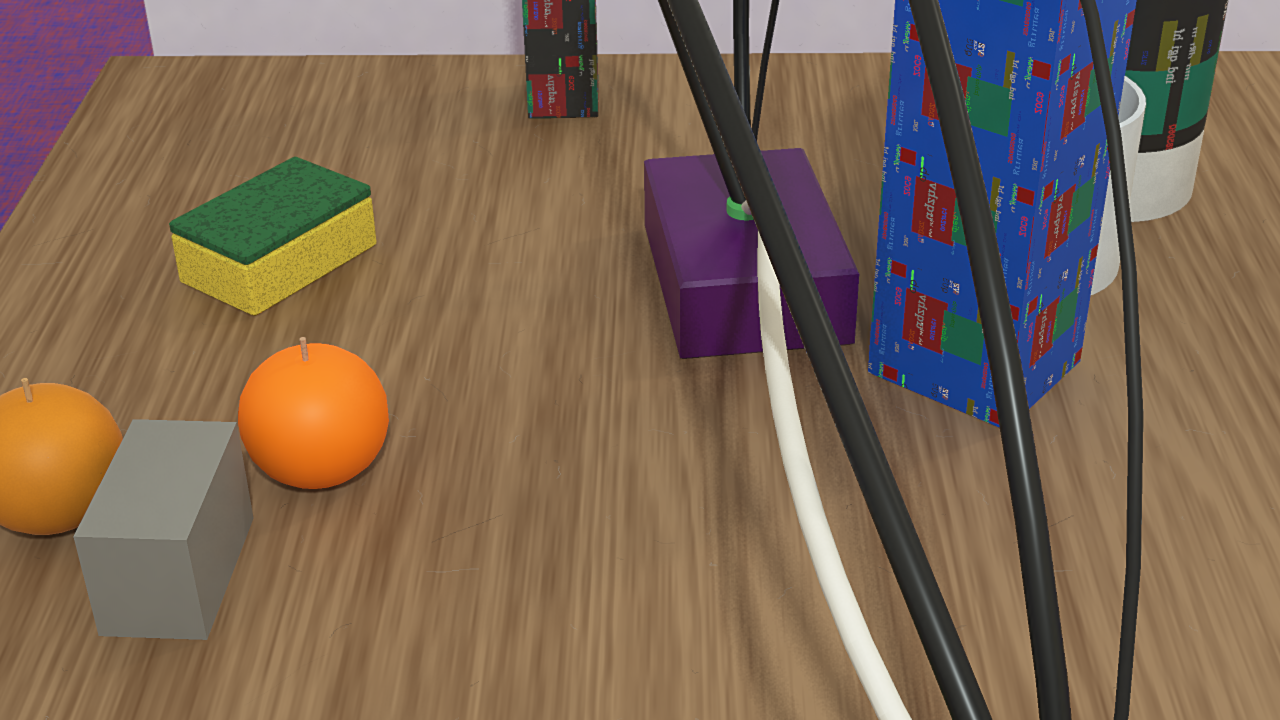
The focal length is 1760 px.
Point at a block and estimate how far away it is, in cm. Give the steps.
Location: (165, 529)
Edge pixels: (159, 637), (167, 420)
Size in pixels = sqrt((167 - 159)^2 + (637 - 420)^2) = 217 px
True size: about 8.6 cm
Depth = focal length * true size / size in pixels = 1760 * 8.6 / 217 = 69.8 cm
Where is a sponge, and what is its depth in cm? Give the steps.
Location: (273, 234)
Edge pixels: (184, 283), (369, 186)
Size in pixels = sqrt((369 - 184)^2 + (283 - 186)^2) = 209 px
True size: about 10.2 cm
Depth = focal length * true size / size in pixels = 1760 * 10.2 / 209 = 85.9 cm
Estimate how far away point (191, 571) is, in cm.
64.2
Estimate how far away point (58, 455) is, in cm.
68.1
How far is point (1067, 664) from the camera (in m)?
0.645
